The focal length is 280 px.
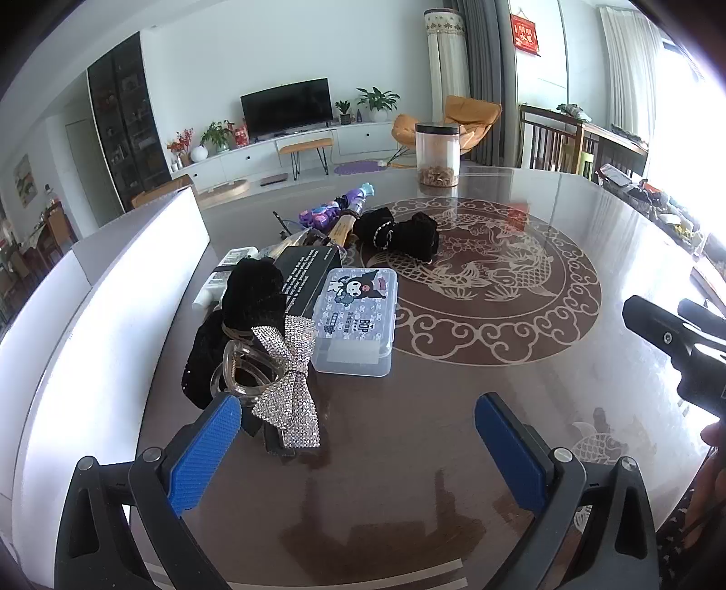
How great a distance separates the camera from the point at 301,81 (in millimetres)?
2145

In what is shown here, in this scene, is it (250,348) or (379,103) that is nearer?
(250,348)

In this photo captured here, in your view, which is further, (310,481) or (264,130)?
(264,130)

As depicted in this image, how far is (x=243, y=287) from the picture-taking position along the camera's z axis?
18.5 centimetres

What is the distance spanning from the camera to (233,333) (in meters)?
0.186

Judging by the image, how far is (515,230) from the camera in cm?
35.4

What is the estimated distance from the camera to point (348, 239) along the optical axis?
352mm

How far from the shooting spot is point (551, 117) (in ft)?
5.012

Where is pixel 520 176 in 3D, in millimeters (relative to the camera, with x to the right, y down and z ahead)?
(416, -353, 561)

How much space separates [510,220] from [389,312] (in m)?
0.312

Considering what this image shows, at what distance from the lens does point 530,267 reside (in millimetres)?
289

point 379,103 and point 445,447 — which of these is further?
point 379,103

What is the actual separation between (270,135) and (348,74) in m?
1.090

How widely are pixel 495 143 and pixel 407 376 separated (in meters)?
2.990

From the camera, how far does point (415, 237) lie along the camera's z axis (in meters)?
0.296

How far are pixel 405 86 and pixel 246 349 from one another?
337.7 centimetres

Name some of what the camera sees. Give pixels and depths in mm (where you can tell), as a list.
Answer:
- black scrunchie (399, 232): 302 mm
- rhinestone bow clip (291, 386): 157 mm
- purple toy (336, 209): 394 mm
- black box (309, 272): 252 mm
- white open box (114, 309)
- clear cartoon box (359, 318)

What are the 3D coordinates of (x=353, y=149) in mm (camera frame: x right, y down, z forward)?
(-32, -1736, 2569)
